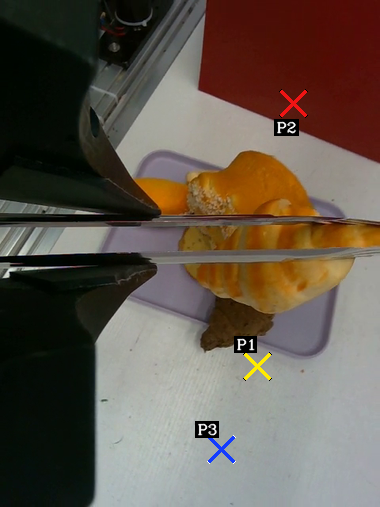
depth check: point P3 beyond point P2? no
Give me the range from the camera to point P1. ~37.3 cm
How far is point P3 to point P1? ~9.9 cm
